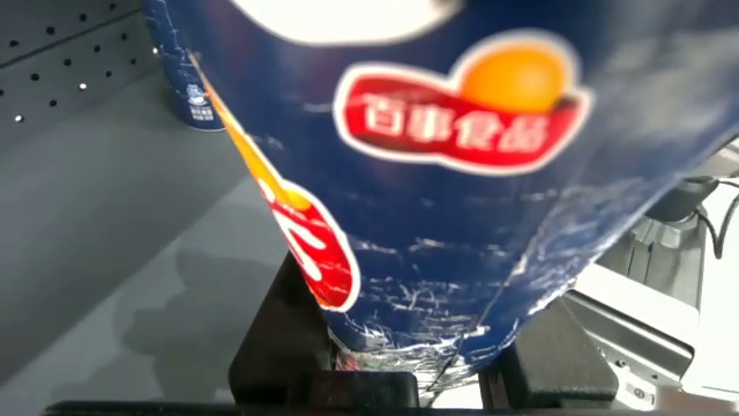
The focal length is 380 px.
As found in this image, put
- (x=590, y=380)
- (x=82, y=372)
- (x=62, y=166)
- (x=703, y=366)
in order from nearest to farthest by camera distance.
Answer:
(x=590, y=380) < (x=82, y=372) < (x=62, y=166) < (x=703, y=366)

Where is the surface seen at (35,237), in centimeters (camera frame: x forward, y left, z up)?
(23.8, 21.2, -1.5)

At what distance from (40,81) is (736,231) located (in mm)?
711

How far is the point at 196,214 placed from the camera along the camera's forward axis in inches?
10.68

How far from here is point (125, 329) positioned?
22.0cm

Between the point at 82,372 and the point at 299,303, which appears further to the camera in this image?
the point at 82,372

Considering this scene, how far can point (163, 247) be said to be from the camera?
0.828ft

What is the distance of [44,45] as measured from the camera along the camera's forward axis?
0.267 m

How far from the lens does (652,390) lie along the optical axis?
35.6 cm

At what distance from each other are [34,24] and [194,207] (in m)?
0.162

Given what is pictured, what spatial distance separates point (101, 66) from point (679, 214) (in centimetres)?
60.6

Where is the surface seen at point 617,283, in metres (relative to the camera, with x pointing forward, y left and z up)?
(0.401, -0.266, -0.074)

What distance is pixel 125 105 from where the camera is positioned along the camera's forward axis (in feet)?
1.040

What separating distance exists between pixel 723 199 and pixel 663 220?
0.339ft

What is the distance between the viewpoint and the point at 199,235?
263mm

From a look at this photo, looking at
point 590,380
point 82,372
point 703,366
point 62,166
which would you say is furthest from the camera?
point 703,366

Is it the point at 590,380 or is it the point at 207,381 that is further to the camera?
the point at 207,381

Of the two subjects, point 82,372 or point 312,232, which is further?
point 82,372

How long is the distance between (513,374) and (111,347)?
0.228m

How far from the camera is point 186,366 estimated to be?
8.54 inches

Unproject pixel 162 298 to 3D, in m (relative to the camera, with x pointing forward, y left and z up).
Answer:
(0.234, 0.128, -0.053)

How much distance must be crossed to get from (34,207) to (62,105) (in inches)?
3.67

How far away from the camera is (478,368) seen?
0.269 ft
